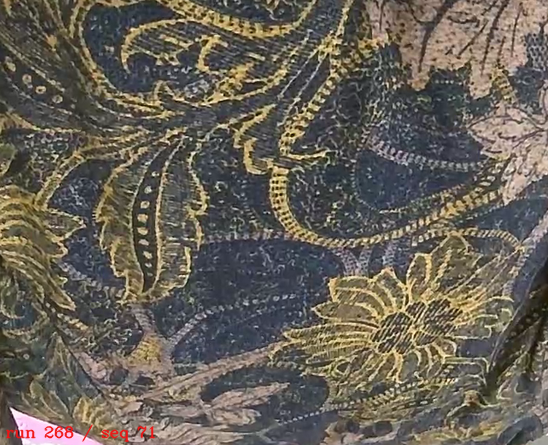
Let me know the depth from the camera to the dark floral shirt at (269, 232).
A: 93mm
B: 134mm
B: 134mm
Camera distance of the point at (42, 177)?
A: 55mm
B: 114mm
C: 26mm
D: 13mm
B: 114mm
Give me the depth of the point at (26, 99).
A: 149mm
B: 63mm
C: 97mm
C: 97mm
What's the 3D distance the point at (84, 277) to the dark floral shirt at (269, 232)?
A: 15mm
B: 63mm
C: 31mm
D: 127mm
B: 63mm
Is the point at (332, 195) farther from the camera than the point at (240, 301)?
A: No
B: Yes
A: No
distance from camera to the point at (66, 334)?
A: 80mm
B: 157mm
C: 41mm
B: 157mm
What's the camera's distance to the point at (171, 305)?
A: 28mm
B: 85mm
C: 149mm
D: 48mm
C: 149mm
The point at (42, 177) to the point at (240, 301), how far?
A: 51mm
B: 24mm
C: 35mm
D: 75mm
D: 75mm
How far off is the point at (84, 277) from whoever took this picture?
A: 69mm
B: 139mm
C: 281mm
B: 139mm
